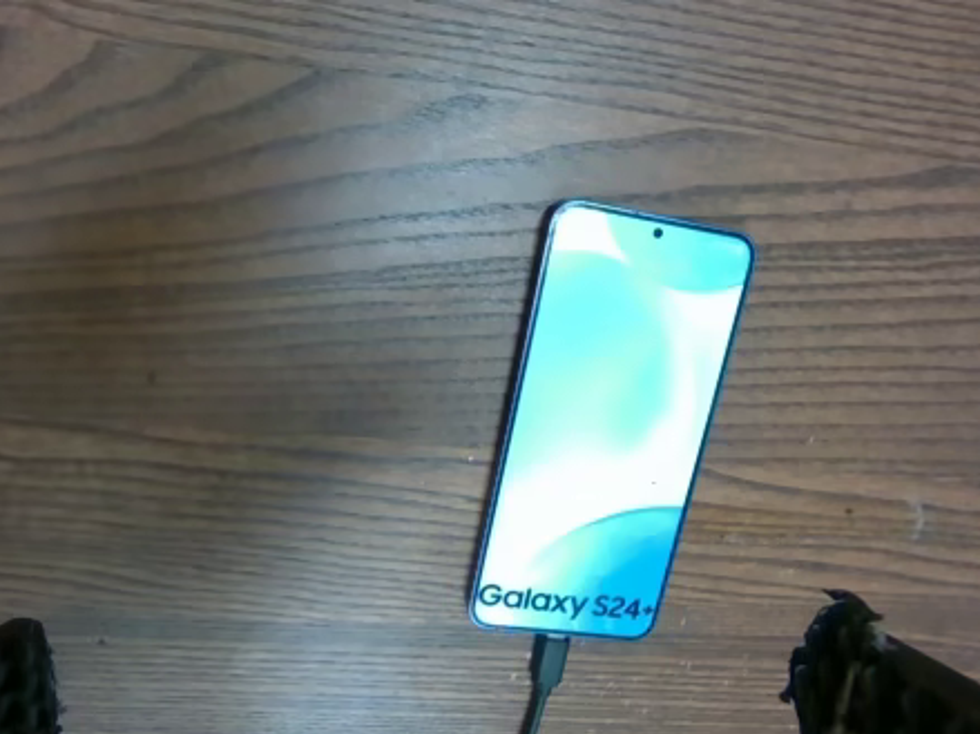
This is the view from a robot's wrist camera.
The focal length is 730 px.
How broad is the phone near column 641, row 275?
~75 millimetres
